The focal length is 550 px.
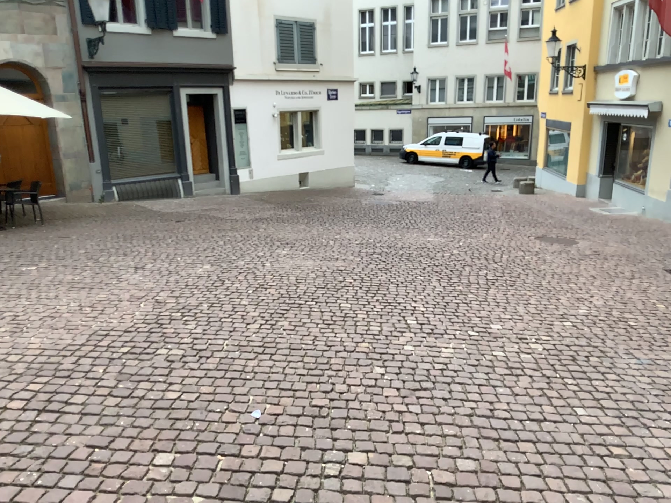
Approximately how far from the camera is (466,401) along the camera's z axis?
135 inches

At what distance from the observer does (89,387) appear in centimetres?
337

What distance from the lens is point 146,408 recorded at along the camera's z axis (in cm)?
314

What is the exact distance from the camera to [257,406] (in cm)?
324

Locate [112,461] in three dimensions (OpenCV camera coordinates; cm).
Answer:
(-102, 99, 261)

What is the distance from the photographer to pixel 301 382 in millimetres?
3590

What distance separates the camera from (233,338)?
172 inches

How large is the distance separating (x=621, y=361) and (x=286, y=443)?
288 centimetres

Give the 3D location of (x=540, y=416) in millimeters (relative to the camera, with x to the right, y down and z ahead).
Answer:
(1236, 970, 3262)

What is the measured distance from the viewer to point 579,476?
2660mm

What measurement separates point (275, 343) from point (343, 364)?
2.06ft

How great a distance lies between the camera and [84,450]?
2.69 metres

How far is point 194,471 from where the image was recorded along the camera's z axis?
2.56m

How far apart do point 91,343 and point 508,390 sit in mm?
2985

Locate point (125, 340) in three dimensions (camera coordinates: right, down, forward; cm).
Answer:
(-154, 67, 420)

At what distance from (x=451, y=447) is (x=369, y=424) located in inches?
18.1
